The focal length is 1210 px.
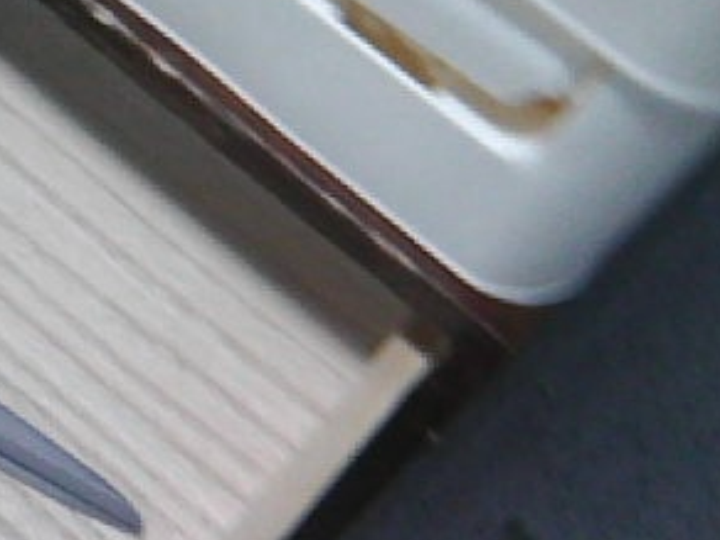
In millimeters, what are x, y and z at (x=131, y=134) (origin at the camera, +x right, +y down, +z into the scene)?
(-61, -36, 321)

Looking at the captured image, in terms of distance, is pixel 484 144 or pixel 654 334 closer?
pixel 484 144

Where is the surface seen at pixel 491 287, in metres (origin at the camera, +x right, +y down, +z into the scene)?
(0.024, 0.003, 0.226)

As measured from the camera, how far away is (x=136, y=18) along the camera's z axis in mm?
235

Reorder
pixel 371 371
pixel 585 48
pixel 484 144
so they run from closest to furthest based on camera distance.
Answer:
pixel 585 48
pixel 484 144
pixel 371 371

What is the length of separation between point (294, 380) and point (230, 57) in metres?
0.100

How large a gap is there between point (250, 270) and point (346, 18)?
119mm

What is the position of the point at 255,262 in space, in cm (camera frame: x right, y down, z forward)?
(-2.7, -0.2, 31.3)

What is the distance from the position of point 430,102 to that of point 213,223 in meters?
0.125

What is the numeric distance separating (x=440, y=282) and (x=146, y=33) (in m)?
0.074

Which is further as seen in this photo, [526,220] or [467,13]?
[526,220]

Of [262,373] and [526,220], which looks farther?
[262,373]

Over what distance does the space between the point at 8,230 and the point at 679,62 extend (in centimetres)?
18.5

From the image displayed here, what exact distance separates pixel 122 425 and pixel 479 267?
0.356ft

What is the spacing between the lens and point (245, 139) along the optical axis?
23.1 centimetres

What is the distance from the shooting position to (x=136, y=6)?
0.767ft

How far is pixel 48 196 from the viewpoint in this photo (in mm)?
309

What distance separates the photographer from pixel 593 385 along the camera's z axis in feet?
1.548

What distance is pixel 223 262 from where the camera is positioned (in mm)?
311

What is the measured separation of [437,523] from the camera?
16.92 inches

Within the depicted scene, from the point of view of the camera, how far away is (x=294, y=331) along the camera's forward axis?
0.306 meters

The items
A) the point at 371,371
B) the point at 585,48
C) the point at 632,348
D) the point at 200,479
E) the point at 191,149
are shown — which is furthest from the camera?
the point at 632,348

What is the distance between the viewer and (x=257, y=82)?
22.6 cm
